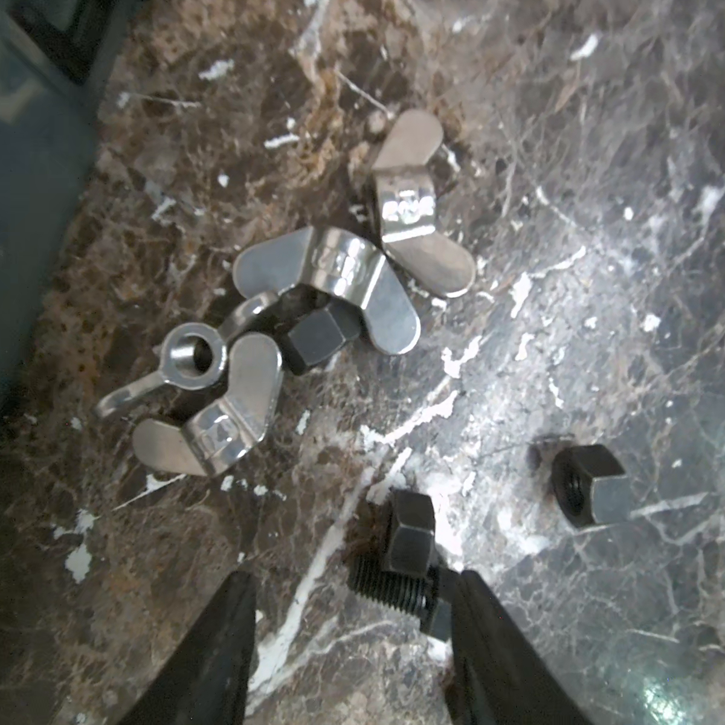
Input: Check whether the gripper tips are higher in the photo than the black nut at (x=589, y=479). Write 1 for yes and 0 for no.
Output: 0
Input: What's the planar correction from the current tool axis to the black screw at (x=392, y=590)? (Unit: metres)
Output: 0.012 metres to the right, 0.021 metres down
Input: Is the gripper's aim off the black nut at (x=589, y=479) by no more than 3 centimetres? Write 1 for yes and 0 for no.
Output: 0
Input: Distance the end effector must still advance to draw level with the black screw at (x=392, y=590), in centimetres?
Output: Around 1.6 centimetres
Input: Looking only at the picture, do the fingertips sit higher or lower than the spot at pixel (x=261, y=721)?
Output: Higher
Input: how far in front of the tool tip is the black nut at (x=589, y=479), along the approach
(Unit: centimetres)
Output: Around 2.5 centimetres
